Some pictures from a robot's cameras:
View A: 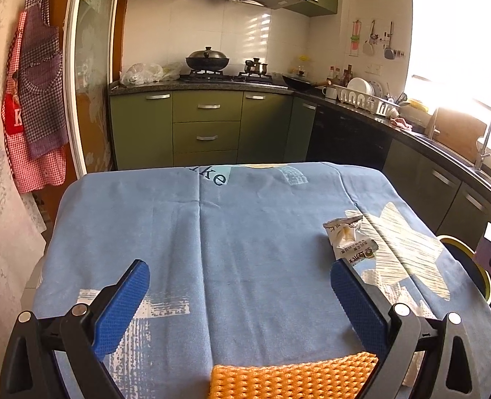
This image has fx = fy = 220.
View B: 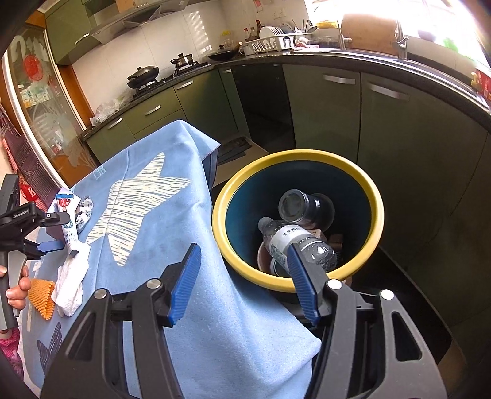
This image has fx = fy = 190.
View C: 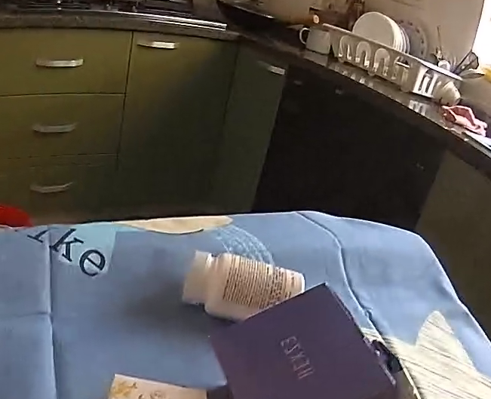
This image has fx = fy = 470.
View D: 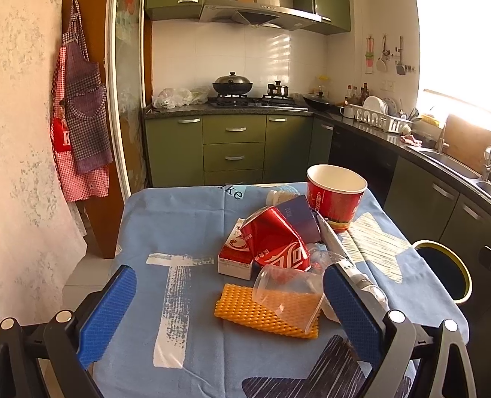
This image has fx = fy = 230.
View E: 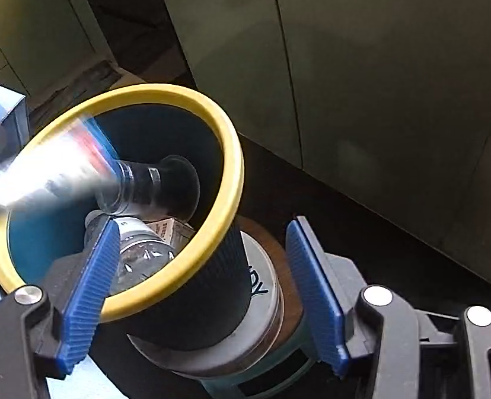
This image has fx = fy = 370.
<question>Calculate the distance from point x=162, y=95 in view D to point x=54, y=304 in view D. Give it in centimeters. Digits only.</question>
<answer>163</answer>
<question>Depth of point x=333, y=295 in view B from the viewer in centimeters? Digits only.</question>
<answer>7</answer>
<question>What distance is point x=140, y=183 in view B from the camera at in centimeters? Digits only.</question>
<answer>30</answer>
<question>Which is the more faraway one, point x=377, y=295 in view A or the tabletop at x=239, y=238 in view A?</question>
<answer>tabletop at x=239, y=238 in view A</answer>
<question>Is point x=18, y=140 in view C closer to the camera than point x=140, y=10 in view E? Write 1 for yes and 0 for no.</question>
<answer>0</answer>
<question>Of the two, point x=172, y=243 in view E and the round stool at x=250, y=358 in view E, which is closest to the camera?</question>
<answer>point x=172, y=243 in view E</answer>
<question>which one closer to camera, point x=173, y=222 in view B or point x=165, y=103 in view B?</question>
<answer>point x=173, y=222 in view B</answer>
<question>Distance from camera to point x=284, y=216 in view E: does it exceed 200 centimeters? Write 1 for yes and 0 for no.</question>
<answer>0</answer>
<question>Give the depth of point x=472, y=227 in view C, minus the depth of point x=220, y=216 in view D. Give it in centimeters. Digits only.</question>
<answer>48</answer>
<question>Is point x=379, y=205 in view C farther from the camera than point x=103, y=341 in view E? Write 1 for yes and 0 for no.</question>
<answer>1</answer>
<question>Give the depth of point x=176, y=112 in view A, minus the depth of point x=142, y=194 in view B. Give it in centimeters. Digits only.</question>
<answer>103</answer>
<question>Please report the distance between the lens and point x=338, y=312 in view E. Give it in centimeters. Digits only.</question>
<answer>8</answer>
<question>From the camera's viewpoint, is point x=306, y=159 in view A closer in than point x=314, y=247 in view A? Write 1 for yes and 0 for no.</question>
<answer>0</answer>
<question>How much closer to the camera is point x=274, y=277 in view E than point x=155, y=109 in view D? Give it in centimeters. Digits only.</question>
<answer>106</answer>
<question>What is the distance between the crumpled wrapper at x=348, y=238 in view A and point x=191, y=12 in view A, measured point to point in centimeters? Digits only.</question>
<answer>198</answer>
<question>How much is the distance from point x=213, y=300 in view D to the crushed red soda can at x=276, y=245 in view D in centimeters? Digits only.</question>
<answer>12</answer>
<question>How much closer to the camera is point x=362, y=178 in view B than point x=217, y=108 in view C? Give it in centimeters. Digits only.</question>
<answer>147</answer>
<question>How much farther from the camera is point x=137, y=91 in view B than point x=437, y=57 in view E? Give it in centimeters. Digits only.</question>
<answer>87</answer>
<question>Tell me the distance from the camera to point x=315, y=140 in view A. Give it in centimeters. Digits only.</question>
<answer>139</answer>
